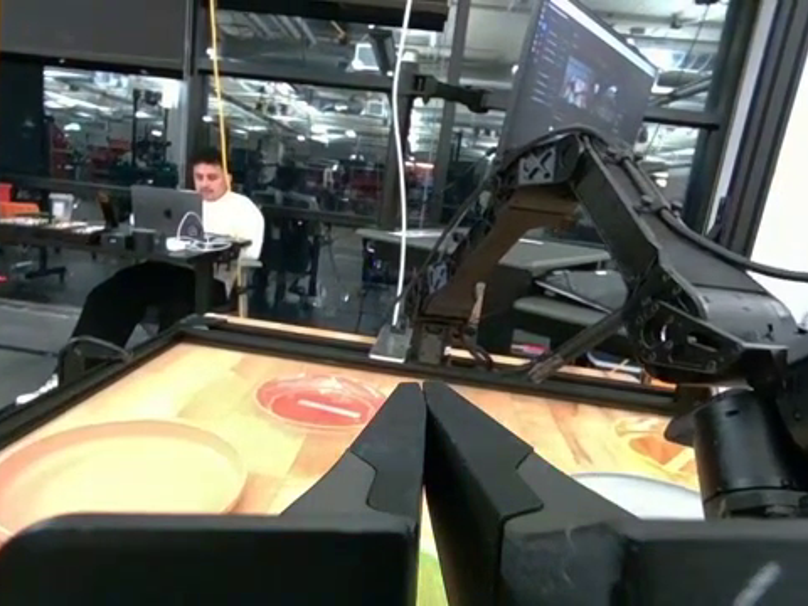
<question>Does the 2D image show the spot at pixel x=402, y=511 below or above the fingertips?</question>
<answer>below</answer>
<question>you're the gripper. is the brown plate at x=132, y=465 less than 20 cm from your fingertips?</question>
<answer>no</answer>
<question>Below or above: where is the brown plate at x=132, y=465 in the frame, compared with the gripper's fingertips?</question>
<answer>below</answer>
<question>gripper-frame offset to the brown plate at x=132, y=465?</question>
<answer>21.8 cm to the left; 23.8 cm down; 30.5 cm forward</answer>
